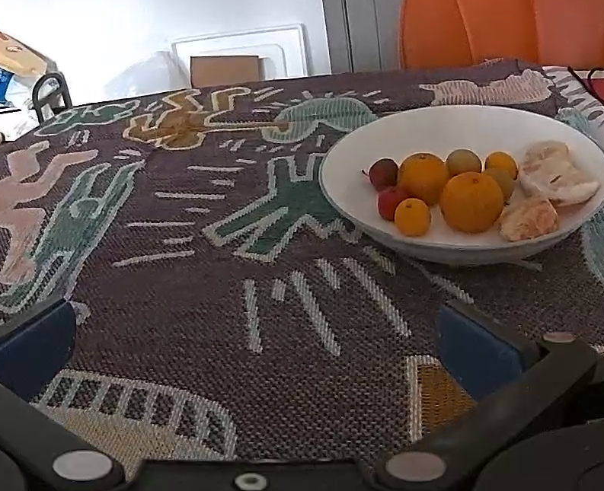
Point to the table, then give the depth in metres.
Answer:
(160, 273), 0.380 metres

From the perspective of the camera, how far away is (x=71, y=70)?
76.44 inches

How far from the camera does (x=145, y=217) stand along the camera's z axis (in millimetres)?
441

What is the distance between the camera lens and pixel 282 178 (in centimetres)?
46.7

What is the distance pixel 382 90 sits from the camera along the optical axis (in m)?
0.610

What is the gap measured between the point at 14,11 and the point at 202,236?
194.1 centimetres

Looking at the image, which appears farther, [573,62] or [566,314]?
[573,62]

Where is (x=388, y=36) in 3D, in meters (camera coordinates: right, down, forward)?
(0.292, -0.676, 1.766)

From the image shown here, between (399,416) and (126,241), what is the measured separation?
252mm

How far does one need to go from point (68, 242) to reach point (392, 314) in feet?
0.860

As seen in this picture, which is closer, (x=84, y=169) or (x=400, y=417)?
(x=400, y=417)

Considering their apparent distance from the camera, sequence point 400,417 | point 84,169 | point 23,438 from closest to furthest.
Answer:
1. point 23,438
2. point 400,417
3. point 84,169

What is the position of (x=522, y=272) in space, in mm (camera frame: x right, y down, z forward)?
(134, 20, 330)

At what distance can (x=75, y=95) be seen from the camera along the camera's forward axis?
1.996m

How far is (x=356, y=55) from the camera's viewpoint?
180.9 cm

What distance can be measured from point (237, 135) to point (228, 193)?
11.9 cm

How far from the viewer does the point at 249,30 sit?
5.920ft

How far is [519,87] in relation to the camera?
1.832ft
